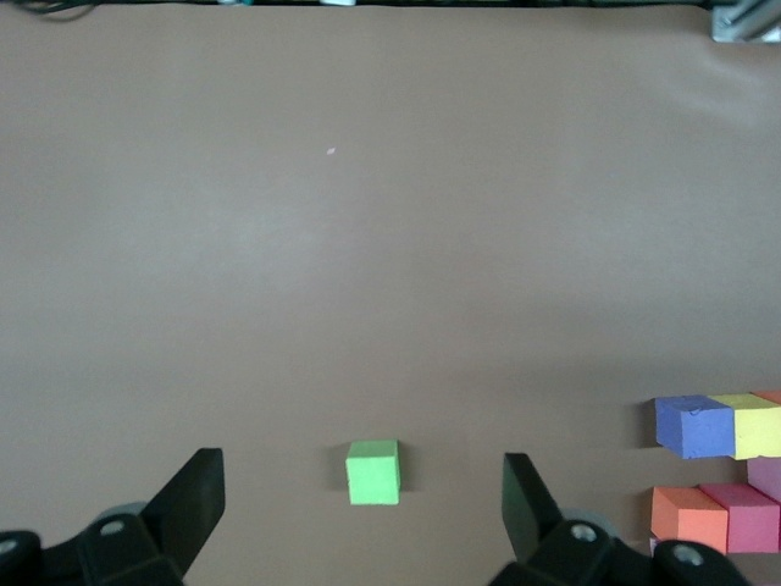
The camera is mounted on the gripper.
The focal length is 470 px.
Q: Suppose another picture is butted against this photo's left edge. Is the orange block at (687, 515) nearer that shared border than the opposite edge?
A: No
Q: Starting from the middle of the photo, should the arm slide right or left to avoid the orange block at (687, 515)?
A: Left
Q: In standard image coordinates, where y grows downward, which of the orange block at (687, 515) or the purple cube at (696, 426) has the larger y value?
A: The orange block
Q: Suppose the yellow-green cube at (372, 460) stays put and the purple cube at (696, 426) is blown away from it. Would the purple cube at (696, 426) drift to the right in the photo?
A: Yes
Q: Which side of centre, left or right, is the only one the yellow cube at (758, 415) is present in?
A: Right
